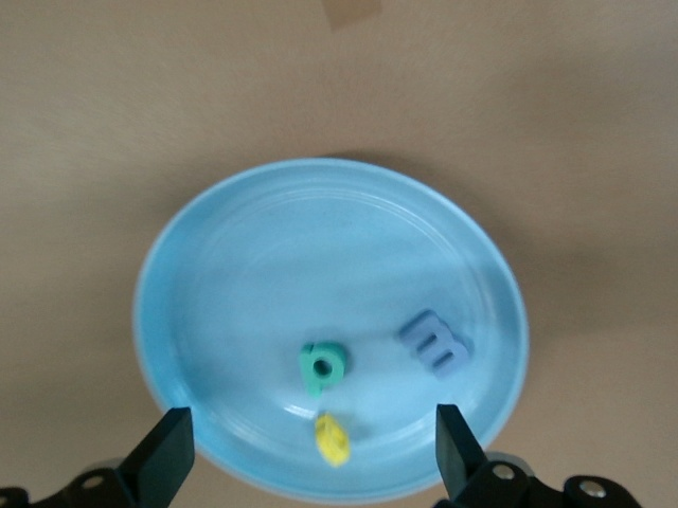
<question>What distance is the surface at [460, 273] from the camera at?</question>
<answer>20.5 centimetres.</answer>
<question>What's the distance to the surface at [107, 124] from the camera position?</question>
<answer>20.3 centimetres.</answer>
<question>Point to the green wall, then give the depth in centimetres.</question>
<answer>No green wall in view, so I can't say.</answer>
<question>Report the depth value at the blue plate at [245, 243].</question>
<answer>21.1 centimetres.</answer>
